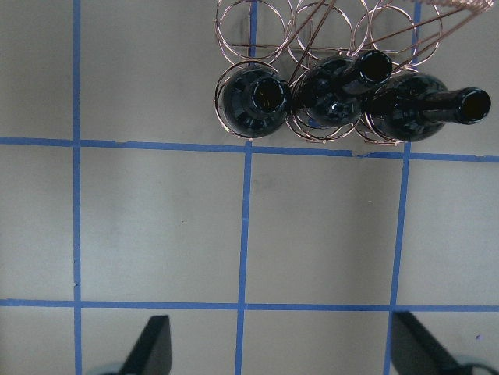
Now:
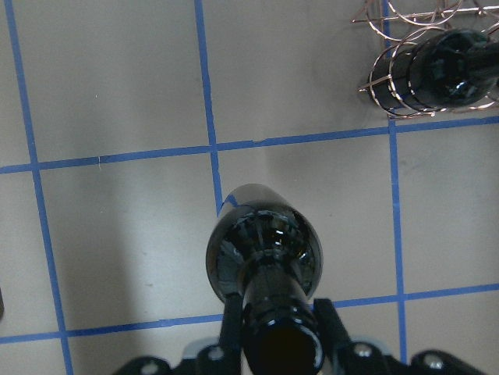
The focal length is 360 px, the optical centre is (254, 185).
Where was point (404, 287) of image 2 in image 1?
[245, 297]
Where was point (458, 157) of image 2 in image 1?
[307, 183]
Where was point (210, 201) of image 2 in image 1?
[68, 193]
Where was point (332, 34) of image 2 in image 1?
[201, 54]
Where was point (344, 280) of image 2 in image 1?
[189, 283]
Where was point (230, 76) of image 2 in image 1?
[100, 78]
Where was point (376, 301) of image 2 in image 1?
[218, 307]
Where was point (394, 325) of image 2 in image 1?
[233, 331]
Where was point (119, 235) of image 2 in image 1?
out of view
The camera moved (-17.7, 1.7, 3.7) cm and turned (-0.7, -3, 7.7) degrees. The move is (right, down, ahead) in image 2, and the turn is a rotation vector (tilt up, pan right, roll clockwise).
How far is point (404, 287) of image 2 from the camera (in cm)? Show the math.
Same point in image 1: (245, 297)
Lens distortion: small
Without the rotation = (245, 297) rotated by (0.7, 3, -7.7) degrees = (279, 291)
Disparity in x = 279 - 404 = -125 px
Pixels from centre = 279 - 254 = 25 px
Depth = (focal length * move right - pixels from centre * move ahead) / disparity = (360 * (-17.7) - 25 * 3.7) / (-125) = (-6372 - 92.5) / (-125) = -6464.5 / (-125) = 51.7 cm
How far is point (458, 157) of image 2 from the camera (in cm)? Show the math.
Same point in image 1: (307, 183)
Lens distortion: small
Without the rotation = (307, 183) rotated by (0.7, 3, -7.7) degrees = (325, 170)
Disparity in x = 325 - 458 = -133 px
Pixels from centre = 325 - 254 = 71 px
Depth = (focal length * move right - pixels from centre * move ahead) / disparity = (360 * (-17.7) - 71 * 3.7) / (-133) = (-6372 - 262.7) / (-133) = -6634.7 / (-133) = 49.9 cm
